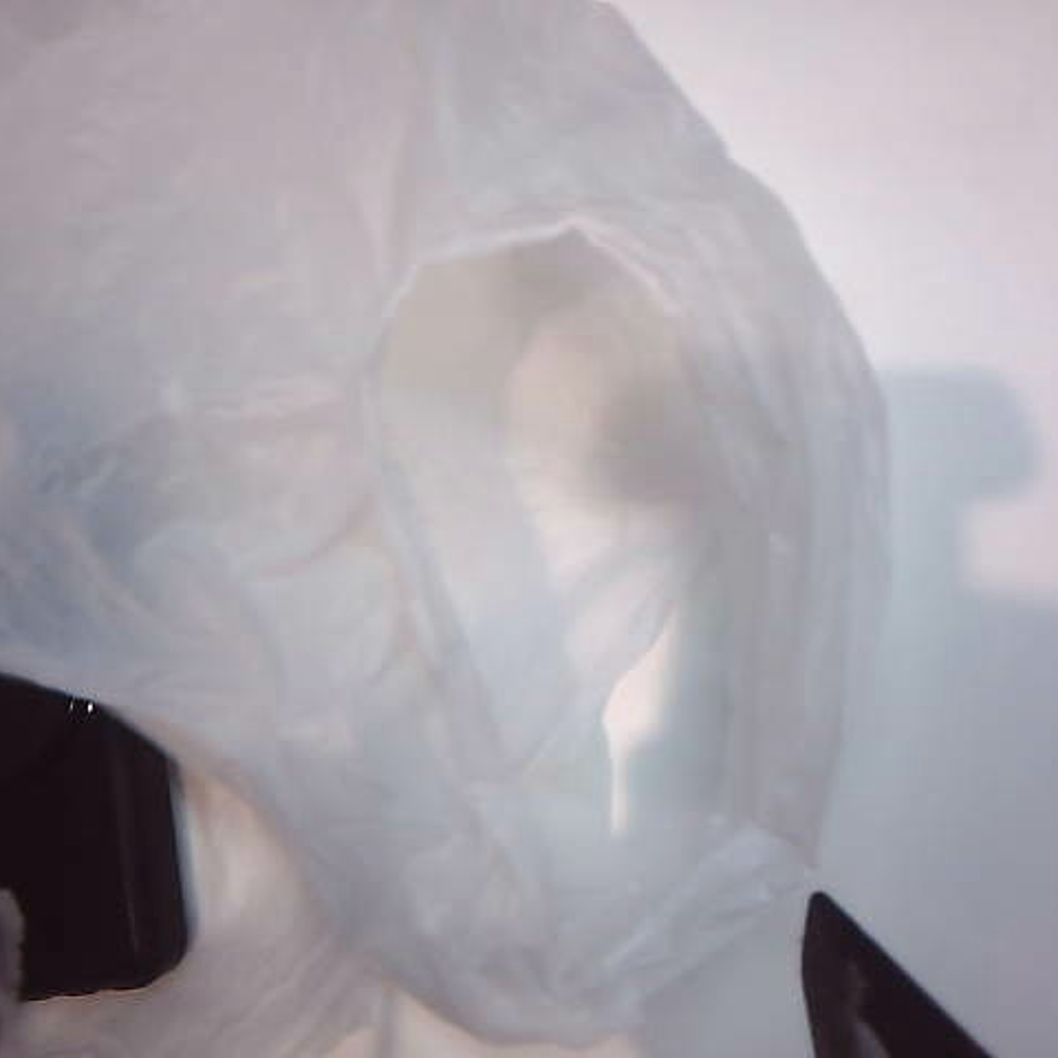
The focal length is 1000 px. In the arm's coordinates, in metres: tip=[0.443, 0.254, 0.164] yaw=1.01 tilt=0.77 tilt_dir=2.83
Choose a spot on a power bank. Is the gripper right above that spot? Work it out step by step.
Power bank: at (20, 827)
Going straight down, the gripper lands at: (596, 809)
Gap right in the picture ≈ -0.123 m
Gap up in the picture ≈ -0.007 m
Picture right, in the arm's axes = (cos(yaw), sin(yaw)) = (cos(1.01), sin(1.01)) = (0.532, 0.847)
Picture up, in the arm's axes = (-sin(yaw), cos(yaw)) = (-0.847, 0.532)
Move = gap right * picture right + gap up * picture up = -0.123 * (0.532, 0.847) + (-0.007) * (-0.847, 0.532) = (-0.060, -0.108) m
New position = tip + move = (0.443, 0.254) + (-0.060, -0.108) = (0.383, 0.146) m
Distance to move = sqrt((-0.060)^2 + (-0.108)^2) = 0.124 m
Lined up (within 0.02 m)? 0.124 >= 0.02, so no
